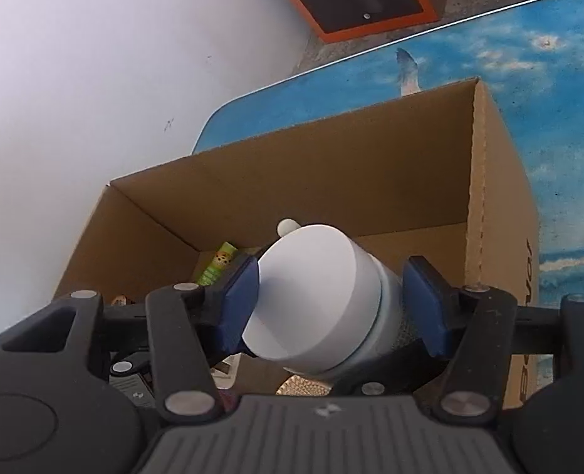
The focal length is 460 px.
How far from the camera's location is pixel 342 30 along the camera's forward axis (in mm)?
1376

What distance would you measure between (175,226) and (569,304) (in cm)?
36.2

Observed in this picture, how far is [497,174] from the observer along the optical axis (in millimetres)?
180

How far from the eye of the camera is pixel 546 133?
0.923ft

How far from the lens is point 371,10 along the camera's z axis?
1.249 metres

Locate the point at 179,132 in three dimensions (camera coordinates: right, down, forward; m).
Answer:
(-0.288, -0.259, 1.149)

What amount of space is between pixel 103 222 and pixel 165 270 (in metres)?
0.072

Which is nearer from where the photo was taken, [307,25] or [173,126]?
[173,126]

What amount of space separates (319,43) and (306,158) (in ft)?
4.445

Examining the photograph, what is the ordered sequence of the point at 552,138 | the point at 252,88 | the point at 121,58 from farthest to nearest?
1. the point at 252,88
2. the point at 121,58
3. the point at 552,138

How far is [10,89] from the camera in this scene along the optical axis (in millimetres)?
805

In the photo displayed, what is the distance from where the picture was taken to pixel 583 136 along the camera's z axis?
26.1 cm

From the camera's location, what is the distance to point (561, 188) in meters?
0.257

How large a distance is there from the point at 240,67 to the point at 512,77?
42.82 inches

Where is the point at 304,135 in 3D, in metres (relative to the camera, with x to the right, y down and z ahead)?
(0.007, -0.056, 0.256)

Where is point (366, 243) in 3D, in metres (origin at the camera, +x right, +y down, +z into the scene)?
(0.052, 0.005, 0.330)

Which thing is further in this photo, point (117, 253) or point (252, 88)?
point (252, 88)

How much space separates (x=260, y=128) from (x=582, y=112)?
33.4 centimetres

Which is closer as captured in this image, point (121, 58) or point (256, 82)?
point (121, 58)

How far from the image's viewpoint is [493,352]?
0.234 feet

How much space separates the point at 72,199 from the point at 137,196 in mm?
655

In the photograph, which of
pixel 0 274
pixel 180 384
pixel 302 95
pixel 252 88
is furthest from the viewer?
pixel 252 88

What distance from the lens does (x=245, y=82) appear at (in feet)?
4.303
